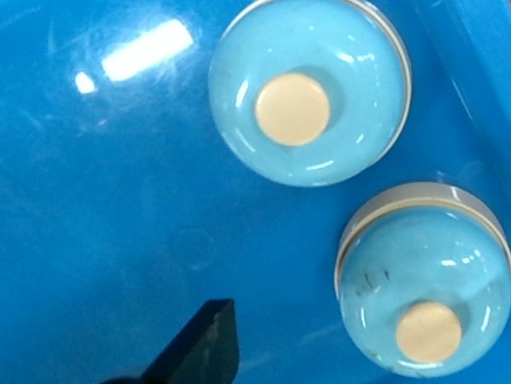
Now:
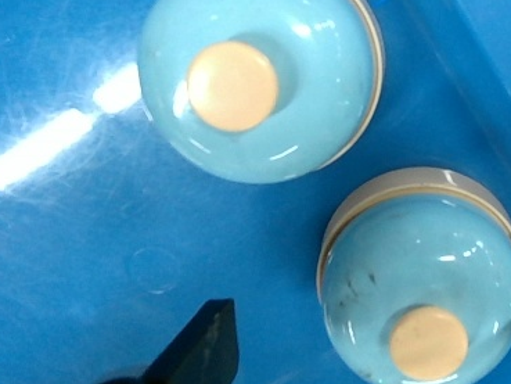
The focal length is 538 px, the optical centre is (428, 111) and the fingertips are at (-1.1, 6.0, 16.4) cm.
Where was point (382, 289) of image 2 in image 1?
[393, 284]
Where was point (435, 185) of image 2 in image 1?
[443, 199]
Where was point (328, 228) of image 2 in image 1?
[349, 224]
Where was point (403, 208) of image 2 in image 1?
[415, 217]
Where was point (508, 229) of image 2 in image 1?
[501, 240]
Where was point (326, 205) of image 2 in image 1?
[348, 205]
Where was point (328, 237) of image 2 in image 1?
[350, 234]
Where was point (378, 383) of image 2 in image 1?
[381, 362]
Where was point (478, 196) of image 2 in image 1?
[478, 211]
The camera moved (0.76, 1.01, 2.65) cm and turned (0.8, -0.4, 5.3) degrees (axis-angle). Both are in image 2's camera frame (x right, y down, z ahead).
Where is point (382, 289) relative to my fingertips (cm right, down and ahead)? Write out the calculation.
Same point in image 1: (393, 284)
Lens distortion: small
With the camera's turn undone = (393, 284) rotated by (-0.8, 0.4, -5.3) degrees = (413, 295)
Shift in x = 413 - 382 = 31 px
Pixels from centre = 413 - 428 = -15 px
Depth = (focal length × move right - pixels from centre × move ahead) / shift = (538 × 0.76 - (-15) × 2.65) / 31 = (408.88 - (-39.75)) / 31 = 448.63 / 31 = 14.5 cm
Right of the camera = (x - centre x) × depth / focal length = (382 - 428) × 14.5 / 538 = -1.2 cm
Down from the camera = (y - centre y) × depth / focal length = (289 - 111) × 14.5 / 538 = 4.8 cm
Offset = (right, down, depth) - fingertips = (-1.2, 4.8, 14.5) - (-1.1, 6.0, 16.4) = (-0.1, -1.2, -1.9) cm
Would the fingertips close on that exact spot? maybe
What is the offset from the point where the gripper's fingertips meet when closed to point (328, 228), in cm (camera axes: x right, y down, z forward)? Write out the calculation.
Same point in image 1: (349, 224)
Lens distortion: small
With the camera's turn undone = (349, 224) rotated by (-0.8, 0.4, -5.3) degrees = (364, 238)
Shift in x = 364 - 328 = 36 px
Pixels from centre = 364 - 428 = -64 px
Depth = (focal length × move right - pixels from centre × move ahead) / shift = (538 × 0.76 - (-64) × 2.65) / 36 = (408.88 - (-169.6)) / 36 = 578.48 / 36 = 16.1 cm
Right of the camera = (x - centre x) × depth / focal length = (328 - 428) × 16.1 / 538 = -3.0 cm
Down from the camera = (y - centre y) × depth / focal length = (228 - 111) × 16.1 / 538 = 3.5 cm
Offset = (right, down, depth) - fingertips = (-3.0, 3.5, 16.1) - (-1.1, 6.0, 16.4) = (-1.9, -2.5, -0.3) cm
Would the fingertips close on that exact spot? no
